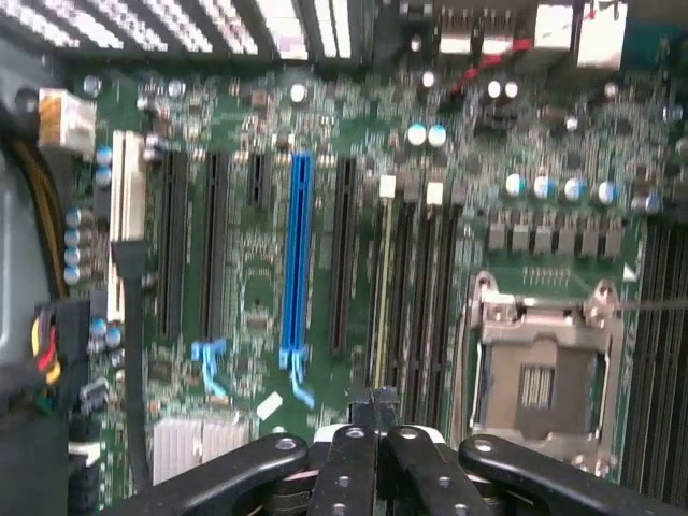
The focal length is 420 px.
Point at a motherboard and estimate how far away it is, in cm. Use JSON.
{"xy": [349, 233], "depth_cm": 19.8}
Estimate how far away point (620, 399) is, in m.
0.199
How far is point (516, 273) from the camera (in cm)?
19.9
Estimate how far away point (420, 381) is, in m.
0.201
